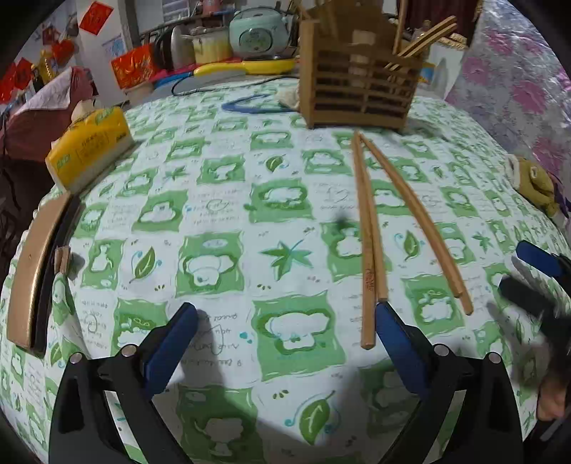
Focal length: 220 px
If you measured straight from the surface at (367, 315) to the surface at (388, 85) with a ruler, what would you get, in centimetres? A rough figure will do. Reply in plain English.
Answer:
The surface at (367, 315) and the surface at (388, 85) are 26 cm apart.
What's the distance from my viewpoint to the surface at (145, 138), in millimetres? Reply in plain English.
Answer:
The camera is separated from the surface at (145, 138) by 231 mm.
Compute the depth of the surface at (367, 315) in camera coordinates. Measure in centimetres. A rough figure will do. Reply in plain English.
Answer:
Measured from the camera, the surface at (367, 315) is 11 cm away.
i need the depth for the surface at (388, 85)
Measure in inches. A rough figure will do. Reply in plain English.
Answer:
Measured from the camera, the surface at (388, 85) is 8 in away.
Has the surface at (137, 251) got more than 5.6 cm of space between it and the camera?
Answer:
yes
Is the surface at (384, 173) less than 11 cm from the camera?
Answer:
no
